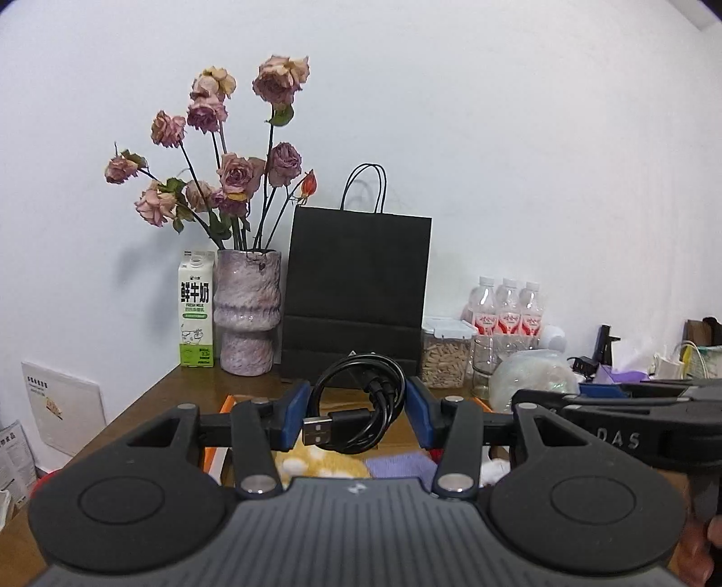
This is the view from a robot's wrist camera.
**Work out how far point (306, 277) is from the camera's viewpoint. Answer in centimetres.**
60.1 centimetres.

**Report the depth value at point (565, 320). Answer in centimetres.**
74.9 centimetres.

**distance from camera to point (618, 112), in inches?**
25.8 inches.

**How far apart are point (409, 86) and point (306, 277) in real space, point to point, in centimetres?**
49.2 centimetres.

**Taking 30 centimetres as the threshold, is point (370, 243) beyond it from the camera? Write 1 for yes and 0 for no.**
1

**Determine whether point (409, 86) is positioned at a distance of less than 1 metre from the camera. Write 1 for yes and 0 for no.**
1

